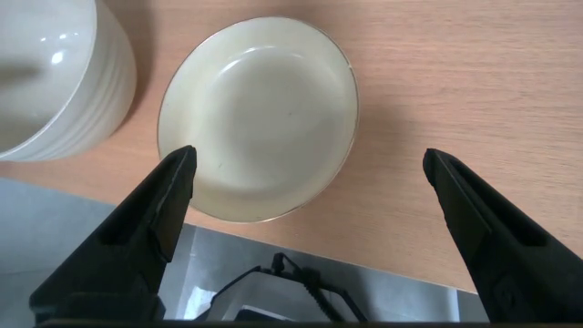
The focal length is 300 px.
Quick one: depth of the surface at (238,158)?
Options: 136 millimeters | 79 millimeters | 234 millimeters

234 millimeters

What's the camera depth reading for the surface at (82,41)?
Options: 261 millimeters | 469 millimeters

261 millimeters

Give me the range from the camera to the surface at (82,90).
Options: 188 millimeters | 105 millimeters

188 millimeters

